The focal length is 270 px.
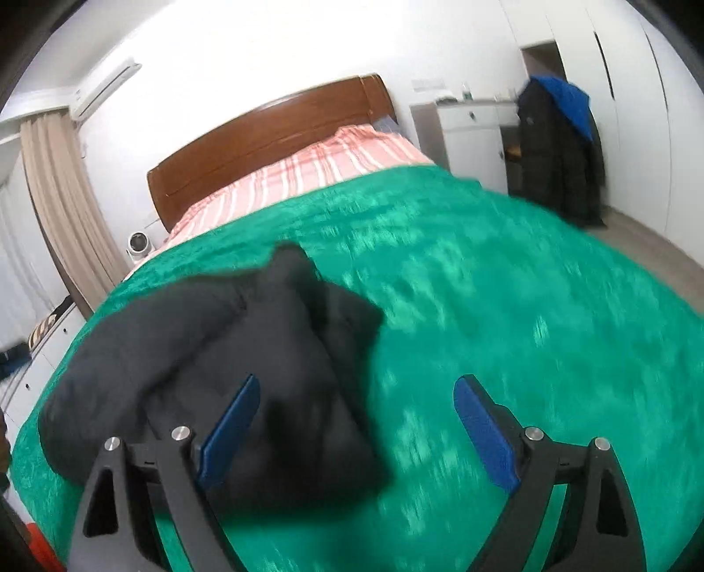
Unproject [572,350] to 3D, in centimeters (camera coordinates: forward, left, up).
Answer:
(16.6, -18.0, -4.2)

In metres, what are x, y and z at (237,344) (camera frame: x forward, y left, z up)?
(0.159, 0.072, -0.029)

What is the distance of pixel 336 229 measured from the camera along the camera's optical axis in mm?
523

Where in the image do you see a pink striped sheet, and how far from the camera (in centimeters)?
[316, 168], 132.2 centimeters

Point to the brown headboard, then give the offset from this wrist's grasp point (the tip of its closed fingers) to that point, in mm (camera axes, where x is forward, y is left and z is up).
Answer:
(264, 137), offset (1338, 565, 1076)

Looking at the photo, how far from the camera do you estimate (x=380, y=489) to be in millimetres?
140

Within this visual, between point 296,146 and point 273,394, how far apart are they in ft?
5.689

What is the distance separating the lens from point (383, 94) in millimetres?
1397

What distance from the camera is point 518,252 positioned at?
28.4 cm

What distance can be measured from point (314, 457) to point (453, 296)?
20.7 cm

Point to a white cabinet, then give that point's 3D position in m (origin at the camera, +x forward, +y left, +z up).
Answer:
(470, 137), at (1.263, -0.682, 0.931)

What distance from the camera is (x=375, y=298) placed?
0.305m

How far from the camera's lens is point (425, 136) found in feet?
4.941

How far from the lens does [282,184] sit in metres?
1.285

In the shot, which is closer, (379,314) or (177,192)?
(379,314)

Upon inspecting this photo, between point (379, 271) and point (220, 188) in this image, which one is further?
point (220, 188)

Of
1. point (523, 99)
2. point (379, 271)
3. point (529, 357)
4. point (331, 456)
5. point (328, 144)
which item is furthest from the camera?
point (328, 144)

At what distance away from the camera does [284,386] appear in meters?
0.138

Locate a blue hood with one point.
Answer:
(566,100)

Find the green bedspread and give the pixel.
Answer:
(506, 309)

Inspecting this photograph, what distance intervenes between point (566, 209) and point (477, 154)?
0.610 meters

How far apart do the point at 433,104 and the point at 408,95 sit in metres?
0.179
